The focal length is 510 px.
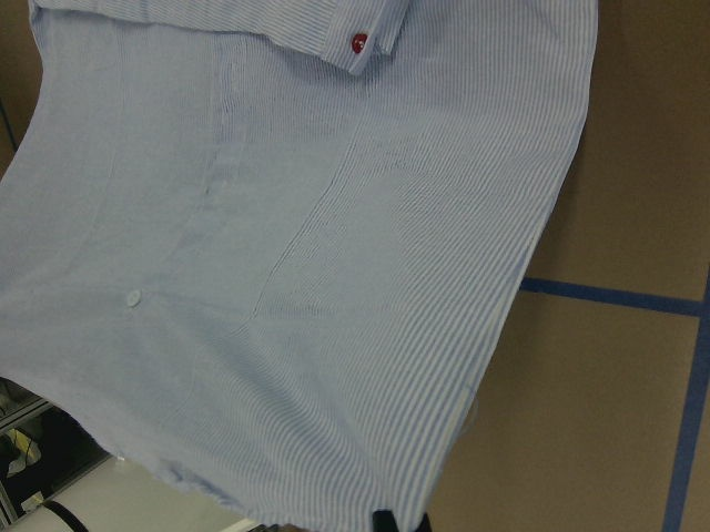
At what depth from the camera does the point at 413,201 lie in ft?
0.985

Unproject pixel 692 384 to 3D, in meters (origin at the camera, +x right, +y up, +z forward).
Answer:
(0.203, -0.072, 0.308)

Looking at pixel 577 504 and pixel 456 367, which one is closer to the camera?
pixel 456 367

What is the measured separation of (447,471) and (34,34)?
0.607 m

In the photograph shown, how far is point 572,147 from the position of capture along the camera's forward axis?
286 mm

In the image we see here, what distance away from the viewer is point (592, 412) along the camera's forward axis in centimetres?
35.1

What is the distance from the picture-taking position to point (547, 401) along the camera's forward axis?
367 mm

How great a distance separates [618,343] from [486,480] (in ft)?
0.573

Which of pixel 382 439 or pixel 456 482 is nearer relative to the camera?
pixel 382 439

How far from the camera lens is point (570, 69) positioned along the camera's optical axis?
0.920 feet

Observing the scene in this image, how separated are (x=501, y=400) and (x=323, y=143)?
0.231 m

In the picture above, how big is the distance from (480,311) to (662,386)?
170 millimetres

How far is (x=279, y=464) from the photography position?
0.755 ft

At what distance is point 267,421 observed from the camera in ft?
0.844

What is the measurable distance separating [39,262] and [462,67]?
38.9 cm

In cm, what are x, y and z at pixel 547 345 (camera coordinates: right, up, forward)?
(13.1, -5.6, 35.2)

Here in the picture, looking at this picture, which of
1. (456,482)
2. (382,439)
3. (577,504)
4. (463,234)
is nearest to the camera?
(382,439)

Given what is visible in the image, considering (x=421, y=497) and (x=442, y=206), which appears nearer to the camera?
(x=421, y=497)

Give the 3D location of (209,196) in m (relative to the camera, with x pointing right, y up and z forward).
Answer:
(-0.113, 0.052, 0.394)

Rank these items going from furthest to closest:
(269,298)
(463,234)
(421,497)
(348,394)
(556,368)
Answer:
1. (556,368)
2. (269,298)
3. (463,234)
4. (348,394)
5. (421,497)

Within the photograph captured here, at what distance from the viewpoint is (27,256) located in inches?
18.08

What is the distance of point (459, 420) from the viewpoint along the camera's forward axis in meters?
0.186

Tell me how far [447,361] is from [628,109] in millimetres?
177
